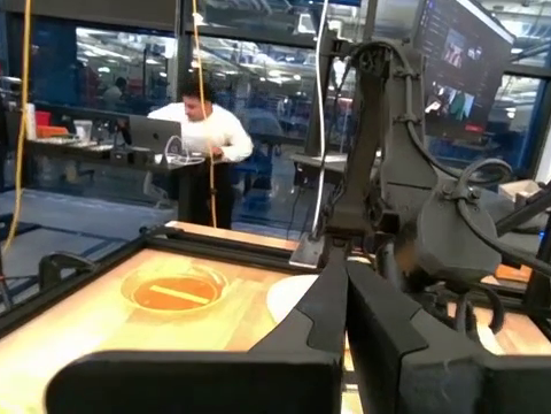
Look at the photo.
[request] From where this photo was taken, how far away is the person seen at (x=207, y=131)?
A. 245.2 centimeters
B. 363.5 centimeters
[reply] A. 245.2 centimeters
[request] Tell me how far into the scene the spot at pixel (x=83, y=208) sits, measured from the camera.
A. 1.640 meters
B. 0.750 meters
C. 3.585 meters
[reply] C. 3.585 meters
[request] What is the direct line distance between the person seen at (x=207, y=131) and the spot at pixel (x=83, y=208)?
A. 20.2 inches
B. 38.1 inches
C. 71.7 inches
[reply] C. 71.7 inches
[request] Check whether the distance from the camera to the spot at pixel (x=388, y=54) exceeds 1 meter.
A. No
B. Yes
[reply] A. No
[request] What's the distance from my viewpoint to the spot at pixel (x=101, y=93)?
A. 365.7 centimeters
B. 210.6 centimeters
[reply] A. 365.7 centimeters
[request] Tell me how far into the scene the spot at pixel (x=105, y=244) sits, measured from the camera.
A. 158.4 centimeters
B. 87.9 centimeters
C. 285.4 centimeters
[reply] C. 285.4 centimeters
